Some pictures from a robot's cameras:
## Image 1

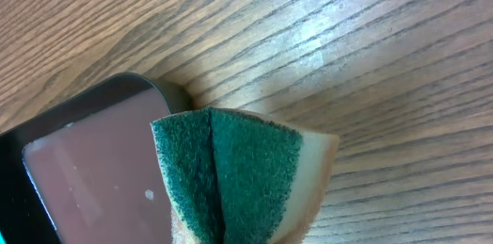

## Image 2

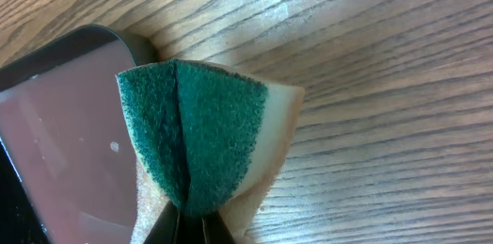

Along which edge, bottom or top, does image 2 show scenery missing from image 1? bottom
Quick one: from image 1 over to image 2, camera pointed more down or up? down
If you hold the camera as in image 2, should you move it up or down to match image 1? up
